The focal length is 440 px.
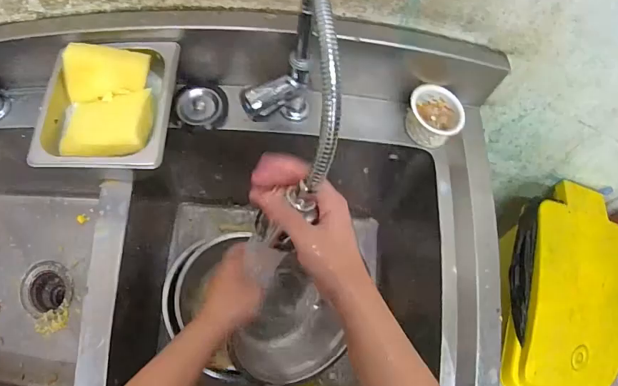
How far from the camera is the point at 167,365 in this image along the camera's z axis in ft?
1.207

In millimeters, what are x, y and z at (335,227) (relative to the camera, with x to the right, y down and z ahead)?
(23, 29, 378)

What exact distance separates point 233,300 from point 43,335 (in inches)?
20.35

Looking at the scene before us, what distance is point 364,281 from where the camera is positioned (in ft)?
1.235

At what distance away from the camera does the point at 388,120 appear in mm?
633

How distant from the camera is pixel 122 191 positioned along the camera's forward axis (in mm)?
522

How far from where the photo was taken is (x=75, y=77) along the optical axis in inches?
19.60

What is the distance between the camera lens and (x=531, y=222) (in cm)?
82.5

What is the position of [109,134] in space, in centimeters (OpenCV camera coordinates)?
(-22.3, -7.2, 46.4)

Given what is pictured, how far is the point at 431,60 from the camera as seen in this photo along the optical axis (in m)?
0.554

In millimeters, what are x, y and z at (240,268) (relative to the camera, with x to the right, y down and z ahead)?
(-73, 81, 466)

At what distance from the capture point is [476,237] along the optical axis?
54.6cm

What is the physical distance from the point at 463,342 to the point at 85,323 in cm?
46.2

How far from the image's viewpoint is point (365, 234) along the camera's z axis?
85.2 centimetres
